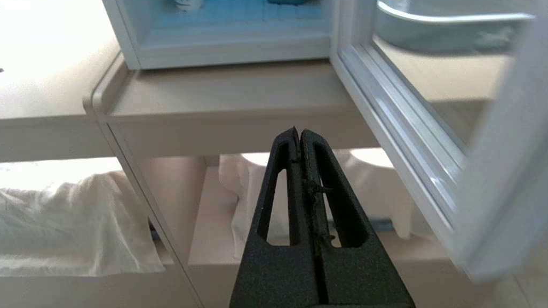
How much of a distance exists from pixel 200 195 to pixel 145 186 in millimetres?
358

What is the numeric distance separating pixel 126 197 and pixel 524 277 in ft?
4.459

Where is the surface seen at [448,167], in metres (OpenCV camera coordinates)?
(0.161, 0.012, 0.319)

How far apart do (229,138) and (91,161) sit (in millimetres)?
498

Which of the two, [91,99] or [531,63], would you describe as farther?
[91,99]

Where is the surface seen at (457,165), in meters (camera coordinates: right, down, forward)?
(0.169, 0.011, 0.320)

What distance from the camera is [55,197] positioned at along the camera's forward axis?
875 mm

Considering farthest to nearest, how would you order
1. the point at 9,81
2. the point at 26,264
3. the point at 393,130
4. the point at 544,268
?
the point at 544,268 > the point at 26,264 > the point at 9,81 > the point at 393,130

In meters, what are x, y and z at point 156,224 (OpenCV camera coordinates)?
(-0.268, 0.160, 0.780)

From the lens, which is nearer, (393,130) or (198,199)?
(393,130)

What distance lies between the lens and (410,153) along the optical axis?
35.7 centimetres

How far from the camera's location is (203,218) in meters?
0.999

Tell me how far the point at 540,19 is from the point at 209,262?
0.870 m

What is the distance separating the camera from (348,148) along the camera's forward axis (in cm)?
59.6

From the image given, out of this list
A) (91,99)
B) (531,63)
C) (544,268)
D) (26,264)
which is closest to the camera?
(531,63)

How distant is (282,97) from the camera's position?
544 mm

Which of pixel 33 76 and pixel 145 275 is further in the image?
pixel 145 275

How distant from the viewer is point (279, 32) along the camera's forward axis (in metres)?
0.586

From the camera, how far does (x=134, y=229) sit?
0.897m

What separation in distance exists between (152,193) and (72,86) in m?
0.252

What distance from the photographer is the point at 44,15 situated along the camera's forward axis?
2.838ft

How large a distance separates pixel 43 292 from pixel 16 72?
72.2 centimetres

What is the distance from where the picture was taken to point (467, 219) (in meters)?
0.276
